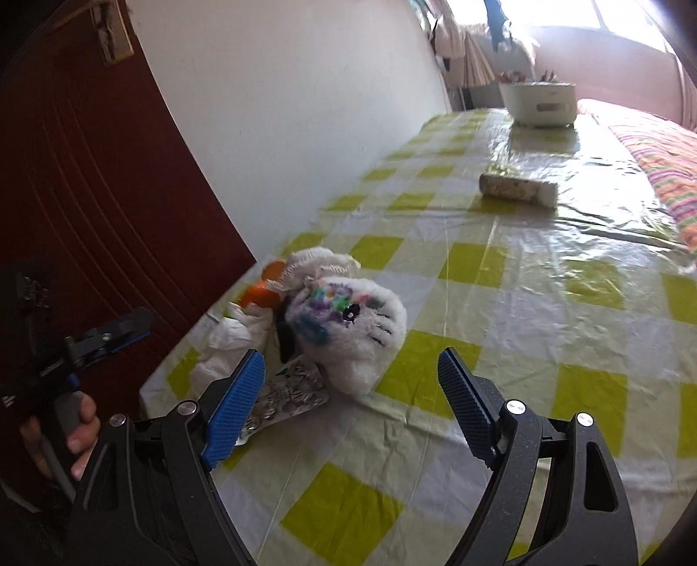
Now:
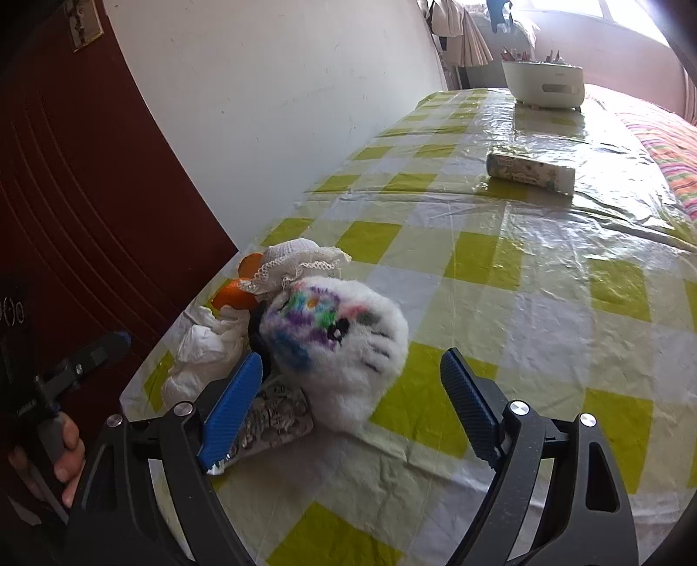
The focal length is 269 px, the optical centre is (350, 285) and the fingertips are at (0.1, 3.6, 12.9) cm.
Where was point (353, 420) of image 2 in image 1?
[362, 383]
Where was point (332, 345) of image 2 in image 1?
[347, 324]
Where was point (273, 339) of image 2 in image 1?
[298, 323]
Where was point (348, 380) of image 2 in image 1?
[359, 350]
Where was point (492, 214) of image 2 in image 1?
[482, 226]
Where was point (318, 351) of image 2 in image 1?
[335, 328]
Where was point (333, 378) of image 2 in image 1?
[347, 348]
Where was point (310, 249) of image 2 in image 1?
[327, 255]
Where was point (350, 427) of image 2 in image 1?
[359, 391]
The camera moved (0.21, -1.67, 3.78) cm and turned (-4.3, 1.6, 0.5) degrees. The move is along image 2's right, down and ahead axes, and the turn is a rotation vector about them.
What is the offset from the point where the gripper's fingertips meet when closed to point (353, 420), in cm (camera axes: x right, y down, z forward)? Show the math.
Same point in image 1: (362, 383)
Lens distortion: too large to triangulate
Depth ~ 11.3 cm
Right of the camera ~ 0.1 cm
Down from the camera ~ 6.2 cm
Offset = (right, down, depth) - fingertips = (0.1, 6.2, 11.3) - (0.1, 3.6, 12.9) = (0.0, 2.6, -1.6) cm
If I closed now, would that point be between the fingertips? no
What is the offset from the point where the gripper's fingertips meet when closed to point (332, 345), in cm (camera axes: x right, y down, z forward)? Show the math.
Same point in image 1: (347, 324)
Lens distortion: small
With the camera's turn undone = (347, 324) rotated by (4.3, -1.6, -0.5) degrees = (340, 304)
Parallax in y = 304 - 345 = -41 px
Pixels from centre = 304 - 285 = 19 px
Depth = (focal length * move down - pixels from centre * move ahead) / parallax = (269 * (-1.67) - 19 * 3.78) / (-41) = (-449.23 - 71.82) / (-41) = -521.05 / (-41) = 12.7 cm
Right of the camera = (x - centre x) * depth / focal length = (332 - 350) * 12.7 / 269 = -0.8 cm
Down from the camera = (y - centre y) * depth / focal length = (345 - 285) * 12.7 / 269 = 2.8 cm
Offset = (right, down, depth) - fingertips = (-0.8, 2.8, 12.7) - (0.1, 3.6, 12.9) = (-0.9, -0.8, -0.2) cm
If I closed now, would that point be between the fingertips? yes
